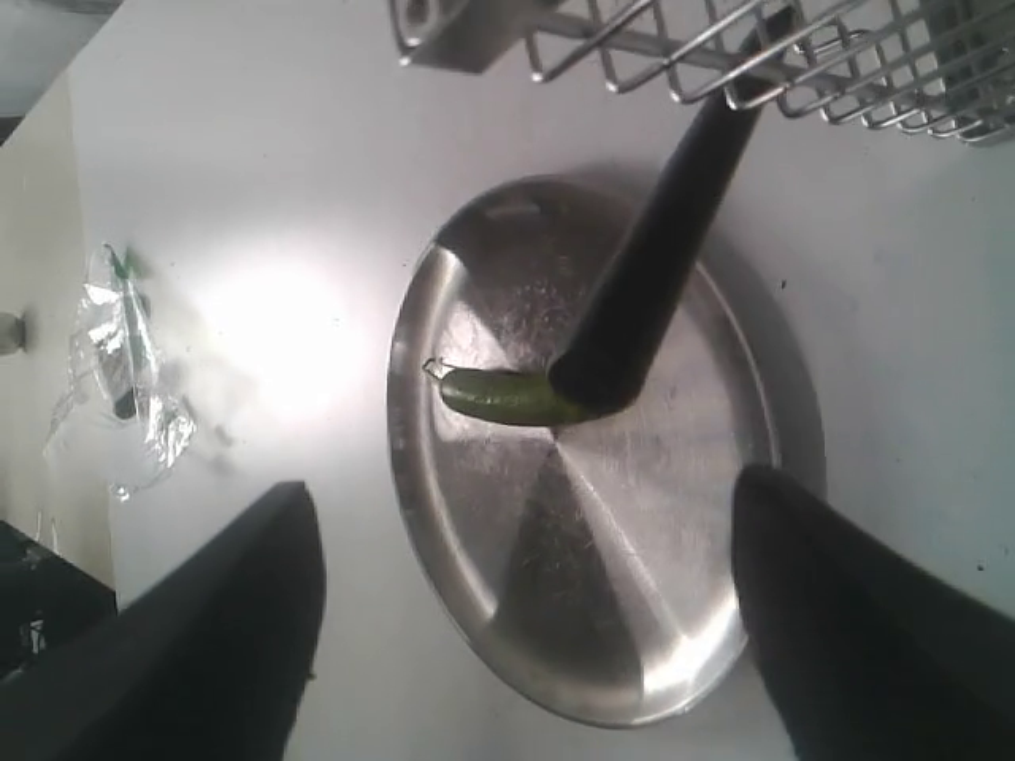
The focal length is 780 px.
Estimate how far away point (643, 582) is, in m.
0.34
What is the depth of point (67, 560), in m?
1.11
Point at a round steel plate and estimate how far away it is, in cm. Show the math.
Location: (573, 546)
Opposite edges: (496, 191), (670, 714)
Size in the image = √((670 − 496)² + (714 − 191)²) = 551 px
Real size ≈ 25.2 cm
Depth = focal length × real size ÷ size in the image = 780 × 25.2 ÷ 551 = 35.7 cm
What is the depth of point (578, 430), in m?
0.37
